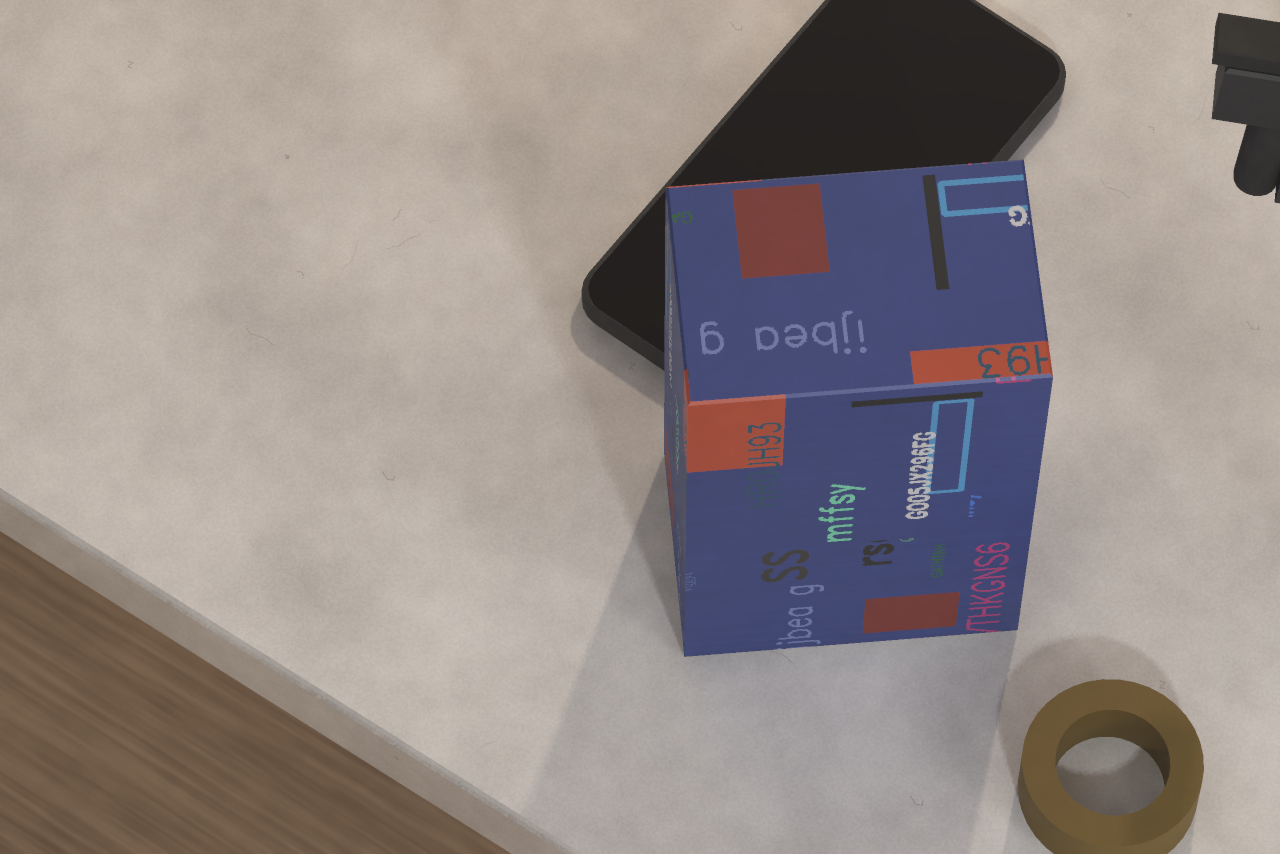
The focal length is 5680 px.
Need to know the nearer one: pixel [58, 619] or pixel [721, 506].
pixel [721, 506]
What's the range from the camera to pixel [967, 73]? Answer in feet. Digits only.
6
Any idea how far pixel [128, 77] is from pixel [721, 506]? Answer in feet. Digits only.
1
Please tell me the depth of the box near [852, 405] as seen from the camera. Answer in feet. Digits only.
5
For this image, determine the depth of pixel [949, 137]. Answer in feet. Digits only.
6
